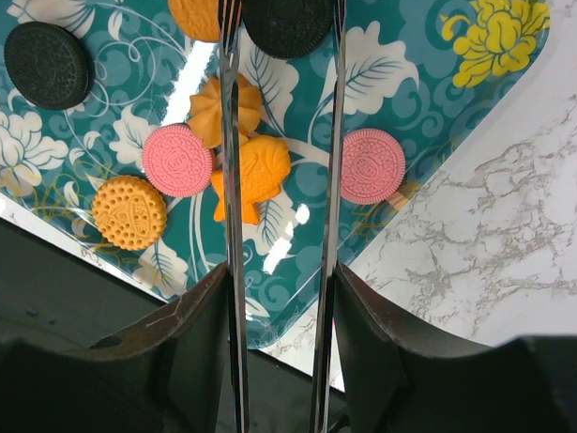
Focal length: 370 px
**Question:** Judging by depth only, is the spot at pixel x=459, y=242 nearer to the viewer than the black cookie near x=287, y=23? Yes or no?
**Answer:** no

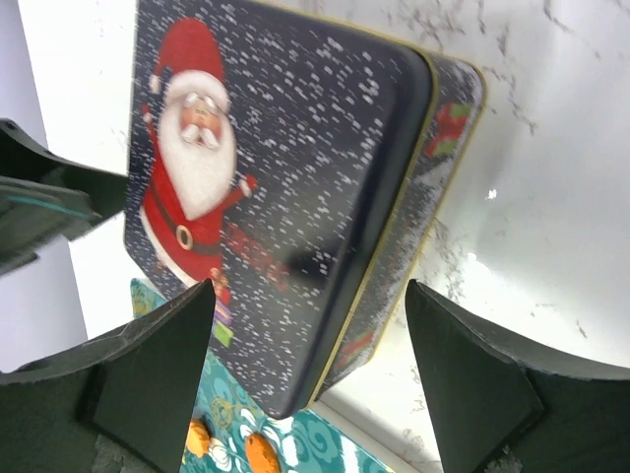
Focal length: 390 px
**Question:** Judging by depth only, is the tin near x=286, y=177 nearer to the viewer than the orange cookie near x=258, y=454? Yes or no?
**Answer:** yes

